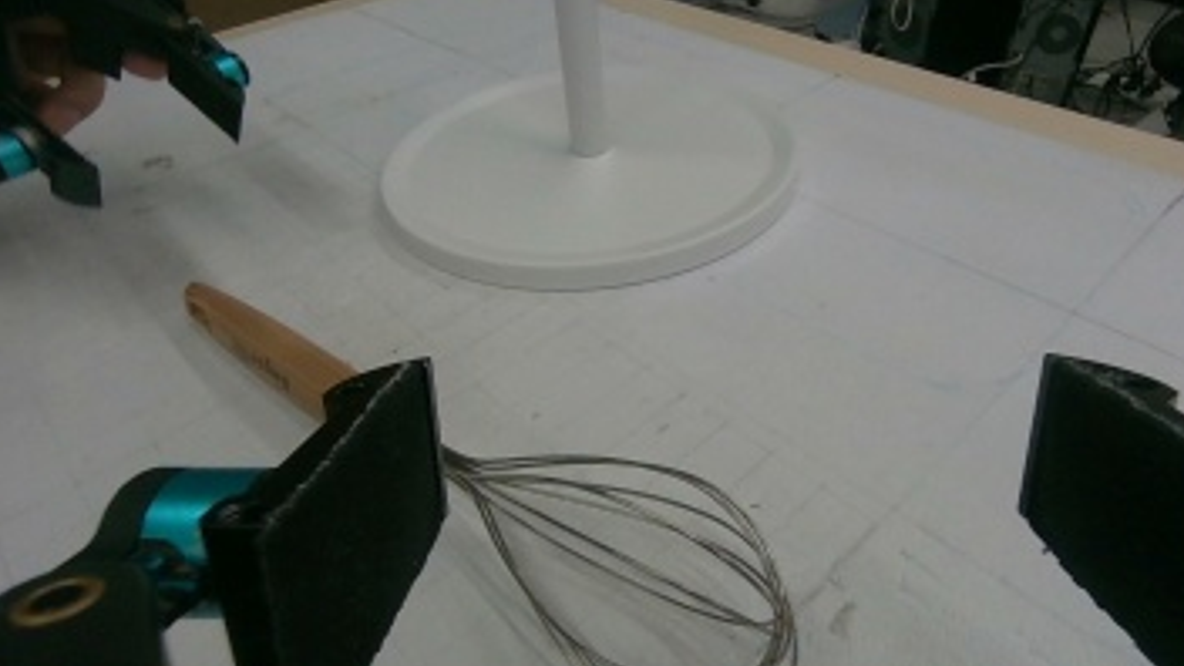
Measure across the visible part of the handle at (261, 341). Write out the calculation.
Physical size ≈ 1.9 cm
Endpoints: (246, 365), (276, 320)
Size in pixels = sqrt((276 - 246)^2 + (365 - 320)^2) = 54 px
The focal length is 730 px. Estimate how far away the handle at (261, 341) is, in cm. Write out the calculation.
Depth = focal length * physical size / size in pixels = 730 * 1.9 / 54 = 25.7 cm
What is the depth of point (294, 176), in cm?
38.8
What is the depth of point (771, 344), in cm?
27.1
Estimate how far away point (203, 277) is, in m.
0.322
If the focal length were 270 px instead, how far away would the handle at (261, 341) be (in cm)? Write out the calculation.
Depth = focal length * physical size / size in pixels = 270 * 1.9 / 54 = 9.5 cm
